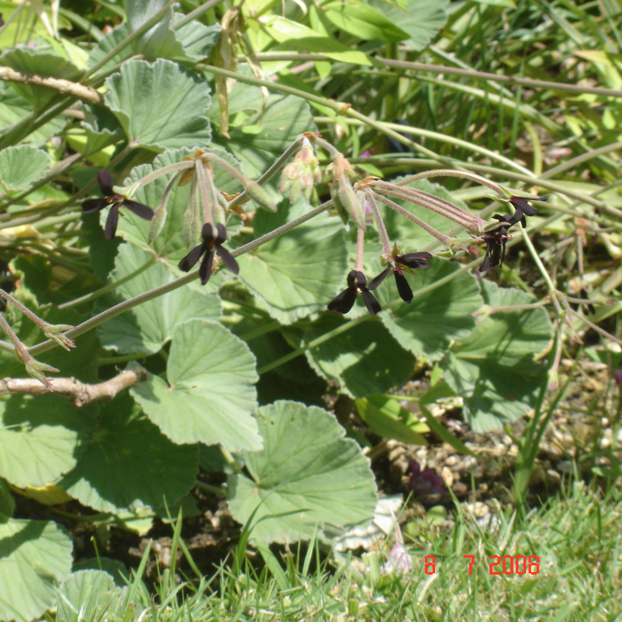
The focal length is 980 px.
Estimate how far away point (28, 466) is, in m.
0.586
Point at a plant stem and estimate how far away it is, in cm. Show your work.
Pixel: (173, 283)
Endpoints: (31, 352), (330, 206)
Span in pixels = √((330 − 31)² + (352 − 206)²) = 333 px
Physical span ≈ 16.1 cm
Depth = focal length × physical span ÷ span in pixels = 980 × 16.1 ÷ 333 = 47.4 cm
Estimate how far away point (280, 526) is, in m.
0.625
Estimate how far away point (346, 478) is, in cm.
64.6
